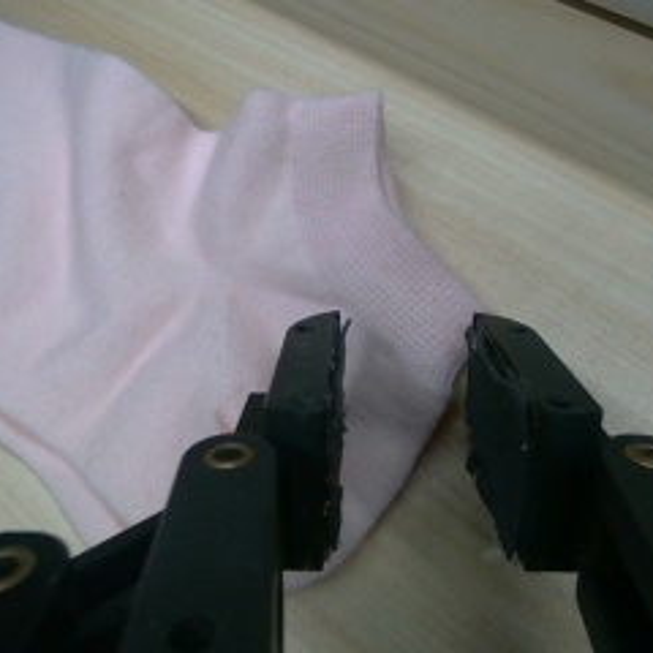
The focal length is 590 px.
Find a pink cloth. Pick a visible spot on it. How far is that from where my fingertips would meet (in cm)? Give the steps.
Where the fingertips would meet: at (402, 360), depth ≈ 11.2 cm
Pink cloth: at (82, 251), depth ≈ 11.5 cm
Forward = object depth - fingertip depth = 11.5 - 11.2 = 0.3 cm
Right of the fingertips ≈ -6.2 cm
Down from the fingertips ≈ -2.1 cm
Total distance = √(forward² + right² + down²) = √(0.3² + (-6.2)² + (-2.1)²) = 6.6 cm
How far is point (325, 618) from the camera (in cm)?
10.4
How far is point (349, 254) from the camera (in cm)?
10.0
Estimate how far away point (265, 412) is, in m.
0.07
